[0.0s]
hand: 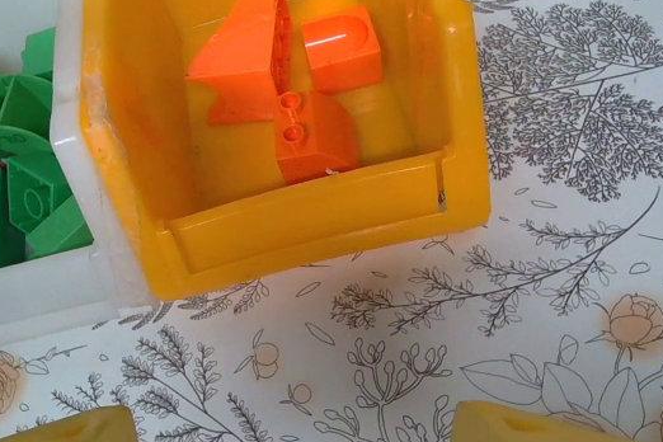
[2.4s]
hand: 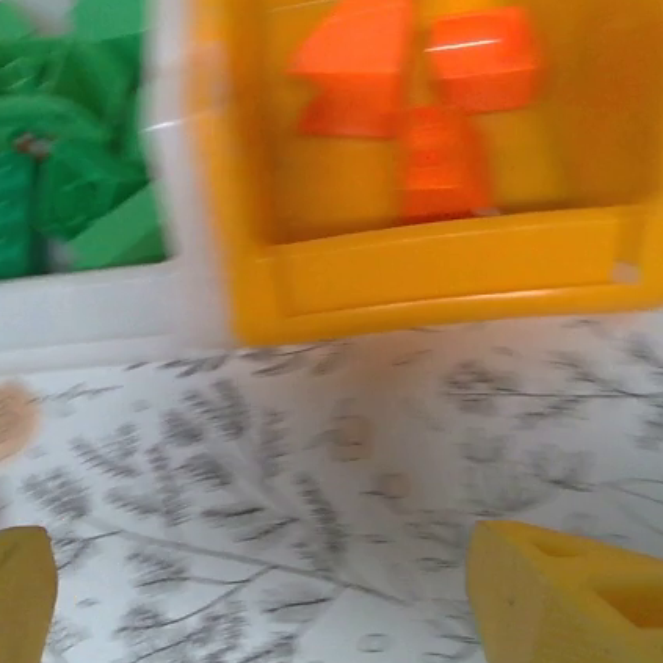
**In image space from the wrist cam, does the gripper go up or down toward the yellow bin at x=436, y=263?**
up

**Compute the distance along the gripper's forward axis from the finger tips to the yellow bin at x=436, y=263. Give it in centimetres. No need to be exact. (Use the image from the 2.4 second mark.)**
around 8 centimeters

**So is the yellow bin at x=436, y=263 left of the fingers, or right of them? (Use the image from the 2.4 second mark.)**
right

